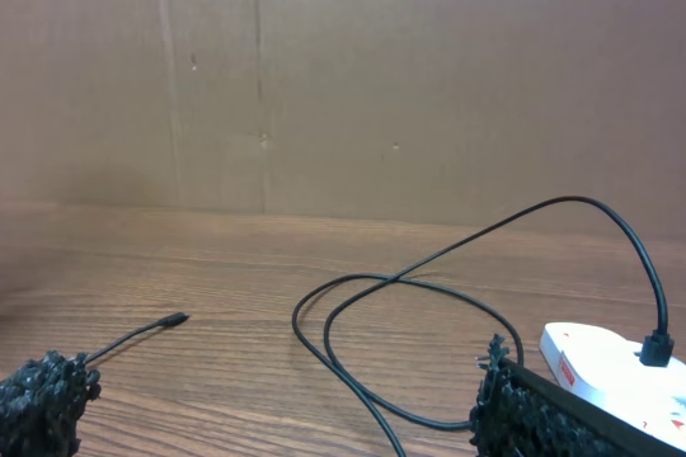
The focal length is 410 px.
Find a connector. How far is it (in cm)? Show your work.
Pixel: (657, 349)
Opposite edges: (651, 366), (663, 334)
Size in pixels = √((663 - 651)² + (366 - 334)²) = 34 px
Real size ≈ 2.3 cm
Distance from the camera = focal length × real size / size in pixels = 410 × 2.3 / 34 = 27.7 cm
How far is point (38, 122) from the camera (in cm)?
68.8
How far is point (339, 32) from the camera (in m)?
0.544
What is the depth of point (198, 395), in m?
0.329
